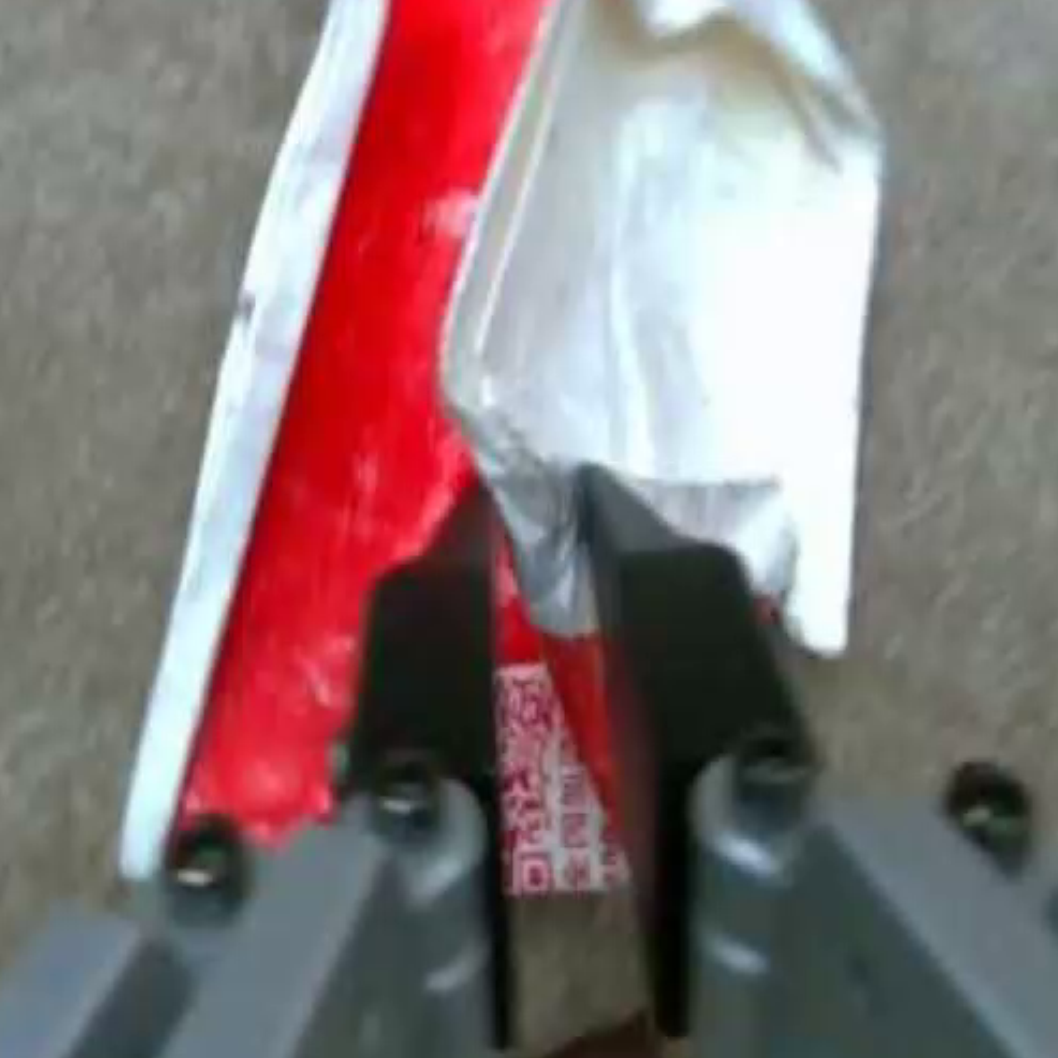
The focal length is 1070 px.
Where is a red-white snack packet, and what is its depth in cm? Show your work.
Location: (565, 234)
Endpoints: (242, 293), (856, 426)
Size in pixels = √((856 - 242)² + (426 - 293)²) = 628 px
Physical size ≈ 9.8 cm
Depth = focal length × physical size / size in pixels = 1070 × 9.8 / 628 = 16.7 cm
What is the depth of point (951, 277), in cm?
19.6
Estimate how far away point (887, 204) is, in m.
0.20
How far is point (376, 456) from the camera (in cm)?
15.7
